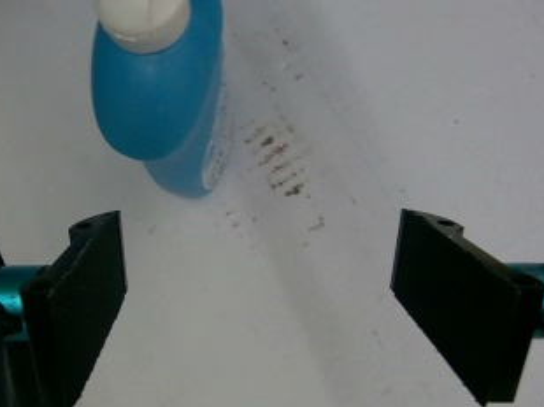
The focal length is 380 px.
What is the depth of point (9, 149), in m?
0.325
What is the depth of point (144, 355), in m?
0.302
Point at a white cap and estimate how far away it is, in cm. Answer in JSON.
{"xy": [146, 23], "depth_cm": 12.7}
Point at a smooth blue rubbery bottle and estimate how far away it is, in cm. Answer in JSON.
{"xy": [158, 85], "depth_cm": 14.8}
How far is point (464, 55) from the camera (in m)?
0.309
